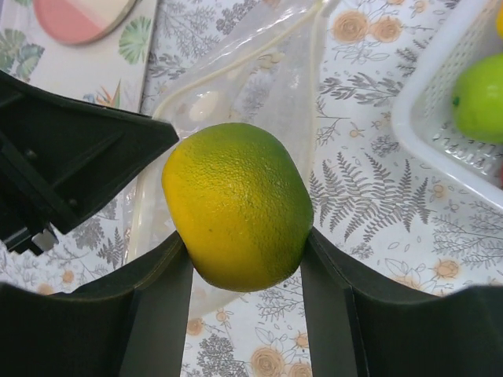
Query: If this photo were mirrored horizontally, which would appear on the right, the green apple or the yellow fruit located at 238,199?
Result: The yellow fruit.
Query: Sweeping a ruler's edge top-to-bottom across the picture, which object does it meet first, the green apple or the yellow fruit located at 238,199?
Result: The green apple.
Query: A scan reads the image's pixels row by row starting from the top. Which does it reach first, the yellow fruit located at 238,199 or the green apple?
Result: The green apple.
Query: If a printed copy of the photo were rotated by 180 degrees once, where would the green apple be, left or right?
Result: Left.
